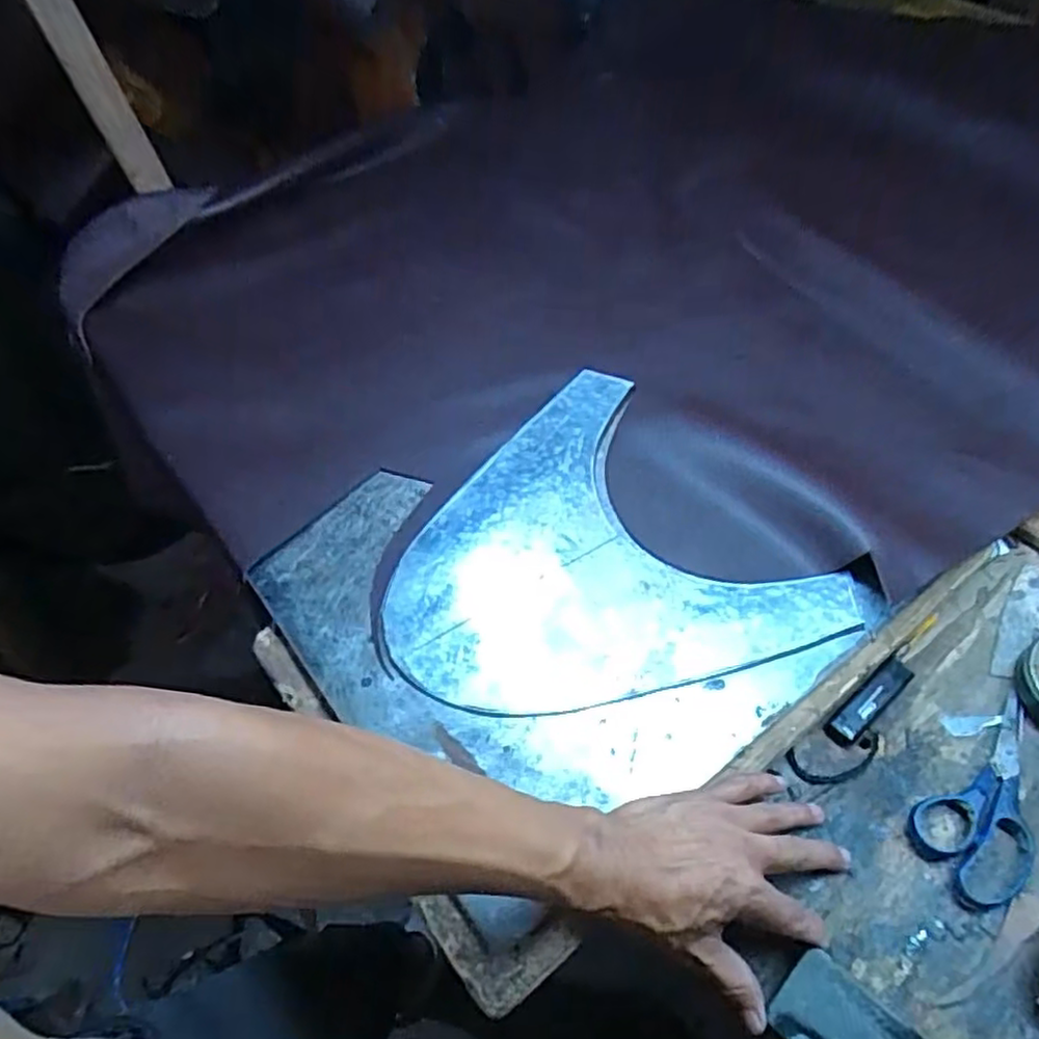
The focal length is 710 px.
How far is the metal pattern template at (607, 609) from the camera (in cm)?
55.5
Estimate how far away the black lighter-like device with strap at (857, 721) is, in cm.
50.6
